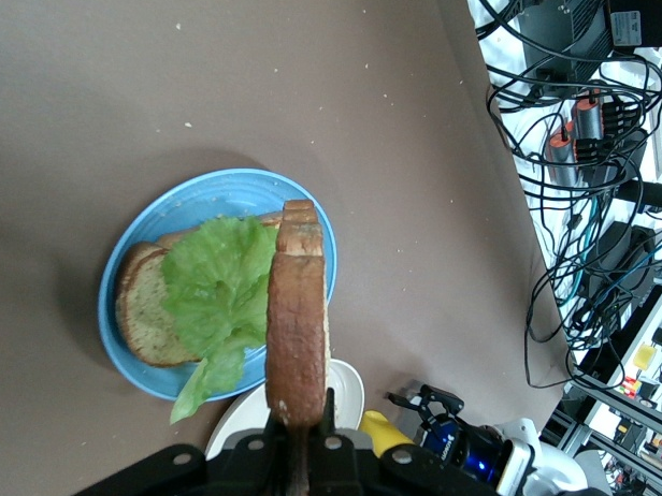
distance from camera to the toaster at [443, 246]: not found
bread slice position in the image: [142, 318]
